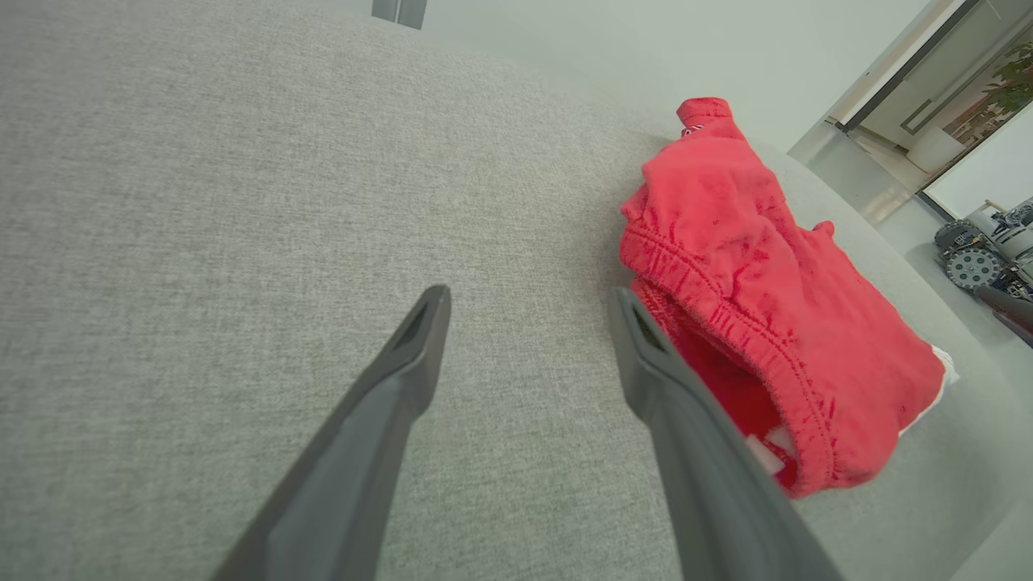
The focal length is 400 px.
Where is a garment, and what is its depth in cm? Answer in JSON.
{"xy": [809, 398], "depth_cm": 14.7}
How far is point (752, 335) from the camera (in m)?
0.15
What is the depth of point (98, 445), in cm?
9.3
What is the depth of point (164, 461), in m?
0.10
